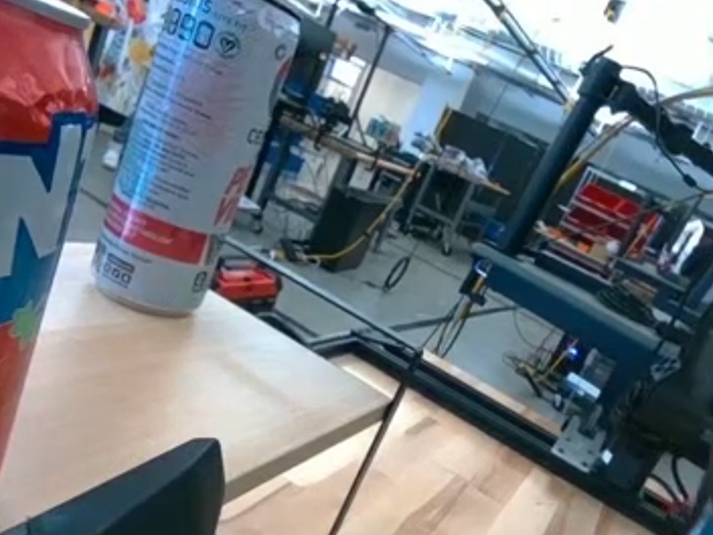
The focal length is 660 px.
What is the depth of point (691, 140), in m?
1.228
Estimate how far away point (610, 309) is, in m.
1.224
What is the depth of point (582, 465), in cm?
78.3
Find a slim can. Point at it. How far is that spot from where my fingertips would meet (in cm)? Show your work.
Where the fingertips would meet: at (471, 469), depth: about 11.0 cm
Slim can: at (227, 41), depth: about 28.1 cm
Ahead = object depth - fingertip depth = 28.1 - 11.0 = 17.1 cm
Right of the fingertips: about -8.9 cm
Down from the fingertips: about -15.4 cm
Distance = sqrt(ahead^2 + right^2 + down^2) = sqrt(17.1^2 + (-8.9)^2 + (-15.4)^2) = 24.7 cm
